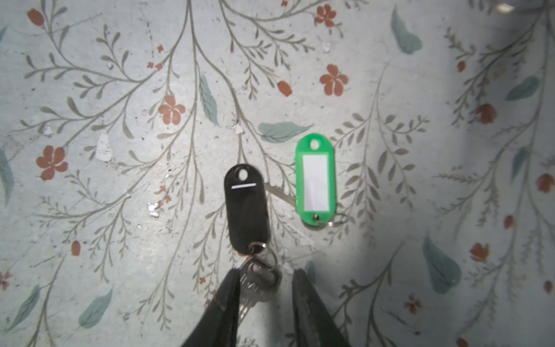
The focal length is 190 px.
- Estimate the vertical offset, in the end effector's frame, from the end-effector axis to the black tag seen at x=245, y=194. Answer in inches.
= up 1.0
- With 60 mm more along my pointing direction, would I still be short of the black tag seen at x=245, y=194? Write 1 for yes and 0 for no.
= 0
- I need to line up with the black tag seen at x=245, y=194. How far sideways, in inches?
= left 0.4
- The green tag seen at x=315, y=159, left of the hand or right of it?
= right
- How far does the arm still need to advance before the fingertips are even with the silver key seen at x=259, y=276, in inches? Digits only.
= 0.5
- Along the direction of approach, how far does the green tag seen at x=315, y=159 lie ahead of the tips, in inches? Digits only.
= 1.6
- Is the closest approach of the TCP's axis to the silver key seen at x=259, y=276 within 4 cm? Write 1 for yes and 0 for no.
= 1
